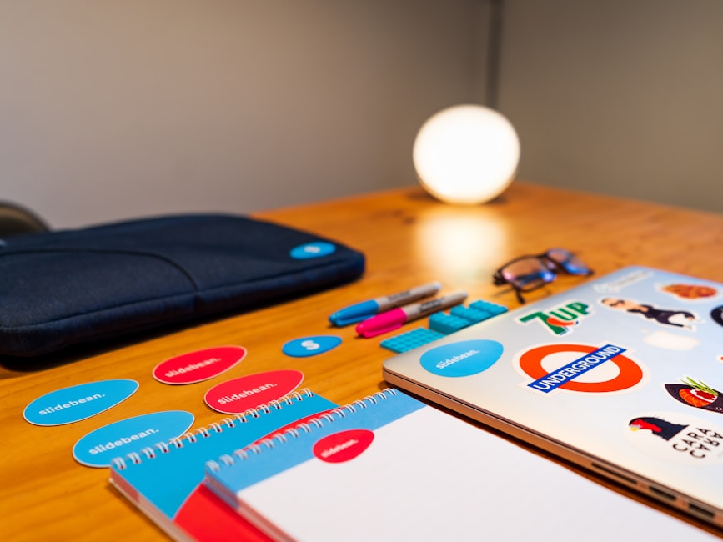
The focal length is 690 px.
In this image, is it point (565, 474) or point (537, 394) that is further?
point (537, 394)

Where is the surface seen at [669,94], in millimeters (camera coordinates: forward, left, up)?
(1861, -842, 483)

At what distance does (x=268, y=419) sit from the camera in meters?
0.52

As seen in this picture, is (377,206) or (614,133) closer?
(377,206)

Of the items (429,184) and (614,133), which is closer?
(429,184)

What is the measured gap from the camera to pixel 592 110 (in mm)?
2050

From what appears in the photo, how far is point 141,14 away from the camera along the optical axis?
5.26ft

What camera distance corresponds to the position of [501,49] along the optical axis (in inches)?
90.1

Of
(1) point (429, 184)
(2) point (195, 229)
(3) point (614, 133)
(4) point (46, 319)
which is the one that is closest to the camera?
(4) point (46, 319)

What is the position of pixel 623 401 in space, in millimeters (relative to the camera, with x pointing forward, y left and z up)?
(511, -197, -98)

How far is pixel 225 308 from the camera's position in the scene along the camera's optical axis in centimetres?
76

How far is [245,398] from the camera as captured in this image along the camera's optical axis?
574mm

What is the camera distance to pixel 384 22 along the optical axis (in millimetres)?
2087

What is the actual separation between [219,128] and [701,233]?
1.21 meters

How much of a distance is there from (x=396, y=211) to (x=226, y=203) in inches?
30.0

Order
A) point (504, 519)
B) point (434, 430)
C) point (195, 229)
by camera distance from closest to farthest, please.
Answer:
point (504, 519), point (434, 430), point (195, 229)

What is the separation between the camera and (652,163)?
194 centimetres

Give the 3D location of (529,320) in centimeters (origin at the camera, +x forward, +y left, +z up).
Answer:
(68, -17, -5)

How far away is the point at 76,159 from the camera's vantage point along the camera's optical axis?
160cm

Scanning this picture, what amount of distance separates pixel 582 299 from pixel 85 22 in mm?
1291

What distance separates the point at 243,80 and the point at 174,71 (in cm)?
20

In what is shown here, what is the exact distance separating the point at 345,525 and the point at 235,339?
0.35 metres

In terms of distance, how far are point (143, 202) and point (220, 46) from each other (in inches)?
17.4
